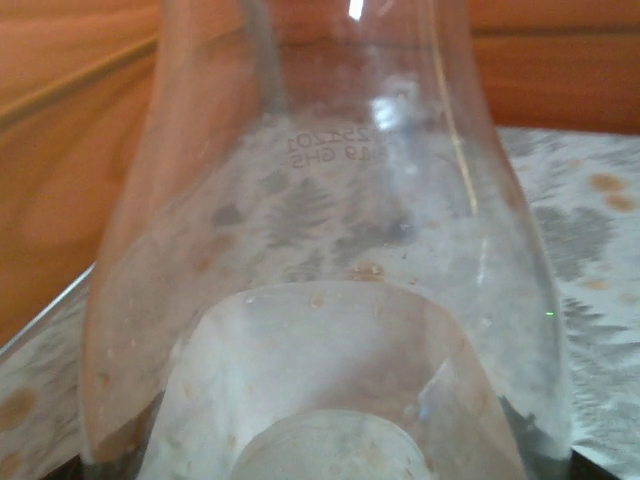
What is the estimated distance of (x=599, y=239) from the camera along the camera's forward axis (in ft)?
1.35

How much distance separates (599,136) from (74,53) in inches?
27.78

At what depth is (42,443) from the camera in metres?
0.33

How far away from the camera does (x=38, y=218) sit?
17.96 inches

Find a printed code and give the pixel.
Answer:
(330, 148)

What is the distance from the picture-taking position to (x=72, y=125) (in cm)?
47.6

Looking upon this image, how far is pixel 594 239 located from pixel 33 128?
0.63 meters

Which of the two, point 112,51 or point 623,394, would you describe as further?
point 112,51

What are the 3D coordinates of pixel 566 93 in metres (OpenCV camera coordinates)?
(0.372, -0.221, 0.584)

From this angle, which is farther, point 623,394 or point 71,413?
point 71,413

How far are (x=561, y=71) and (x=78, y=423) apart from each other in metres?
0.74

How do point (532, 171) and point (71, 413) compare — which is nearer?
point (71, 413)

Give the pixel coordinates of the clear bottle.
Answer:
[320, 300]

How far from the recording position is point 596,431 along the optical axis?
0.28 metres

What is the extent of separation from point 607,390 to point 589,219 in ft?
0.70

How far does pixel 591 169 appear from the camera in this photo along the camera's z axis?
19.79 inches

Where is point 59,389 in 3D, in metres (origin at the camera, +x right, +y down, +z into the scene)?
(-0.249, 0.143, 0.367)

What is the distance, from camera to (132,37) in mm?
527

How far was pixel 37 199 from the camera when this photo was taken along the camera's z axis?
45.2 cm
